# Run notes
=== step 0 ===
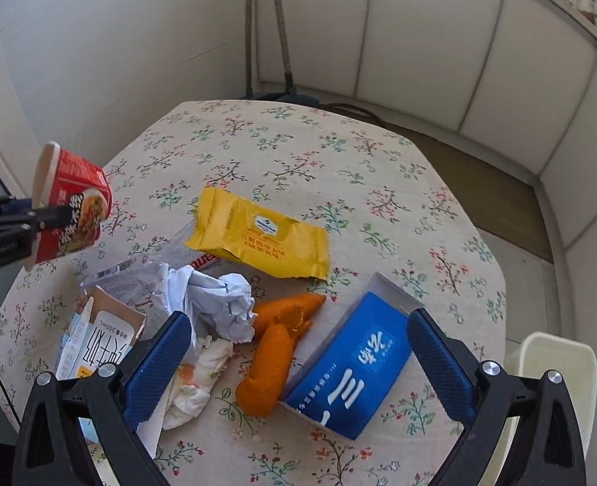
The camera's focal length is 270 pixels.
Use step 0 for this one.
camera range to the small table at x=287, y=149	35.0 cm
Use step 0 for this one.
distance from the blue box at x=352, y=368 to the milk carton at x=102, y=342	18.9 cm
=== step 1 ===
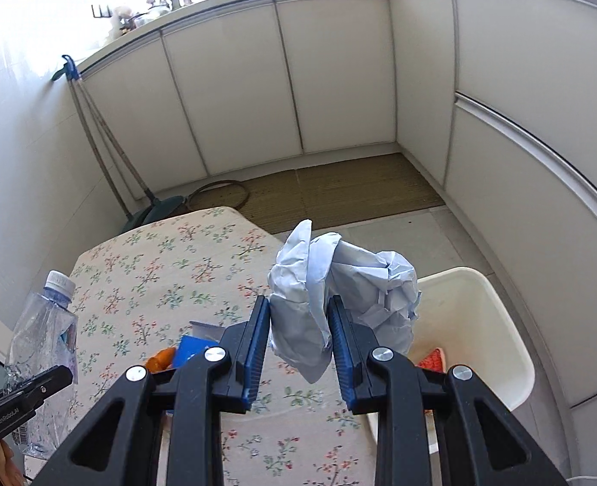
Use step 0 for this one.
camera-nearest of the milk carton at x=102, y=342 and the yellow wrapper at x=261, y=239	The milk carton
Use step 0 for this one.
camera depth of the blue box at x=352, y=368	16.8 cm
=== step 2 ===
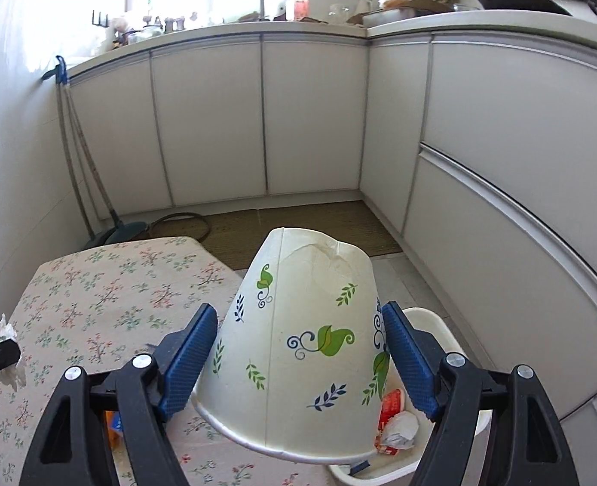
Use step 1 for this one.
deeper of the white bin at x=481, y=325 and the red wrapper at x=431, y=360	The red wrapper
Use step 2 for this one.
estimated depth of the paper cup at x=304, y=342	8.1 cm
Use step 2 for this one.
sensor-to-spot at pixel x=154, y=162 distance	90.4 cm
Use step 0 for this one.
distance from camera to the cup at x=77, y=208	16.9 cm
